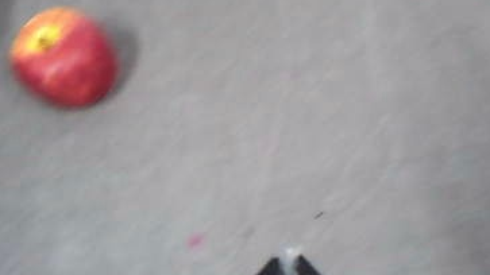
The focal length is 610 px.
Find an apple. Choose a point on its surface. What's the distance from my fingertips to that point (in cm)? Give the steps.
Where the fingertips would meet: pixel (289, 271), depth ~ 13.4 cm
Apple: pixel (61, 55), depth ~ 44.1 cm
Forward = object depth - fingertip depth = 44.1 - 13.4 = 30.7 cm
Right of the fingertips ~ -16.5 cm
Down from the fingertips ~ -9.7 cm
Straight-line distance = sqrt(forward**2 + right**2 + down**2) = sqrt(30.7**2 + (-16.5)**2 + (-9.7)**2) = 36.2 cm
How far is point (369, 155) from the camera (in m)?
0.442
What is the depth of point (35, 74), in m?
0.440
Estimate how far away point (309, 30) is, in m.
0.506
